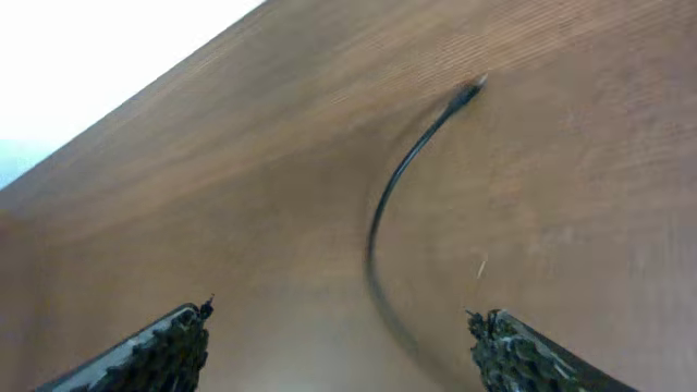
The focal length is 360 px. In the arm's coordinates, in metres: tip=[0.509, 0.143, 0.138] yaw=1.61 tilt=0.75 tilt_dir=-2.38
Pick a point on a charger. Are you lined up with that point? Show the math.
Charger: pixel (467, 94)
Spot straight below the gripper: (470, 273)
Offset right in the image ≈ 0.002 m
Offset up in the image ≈ 0.117 m
Image right, in the arm's axes = (cos(yaw), sin(yaw)) = (cos(1.61), sin(1.61)) = (-0.039, 0.999)
Image up, in the arm's axes = (-sin(yaw), cos(yaw)) = (-0.999, -0.039)
Move = offset right × image right + offset up × image up = 0.002 × (-0.039, 0.999) + 0.117 × (-0.999, -0.039) = (-0.117, -0.003) m
New position = tip + move = (0.509, 0.143) + (-0.117, -0.003) = (0.392, 0.140) m
Length of the move = √((-0.117)² + (-0.003)²) = 0.117 m
Lined up (within 0.02 m)? 0.117 ≥ 0.02, so no
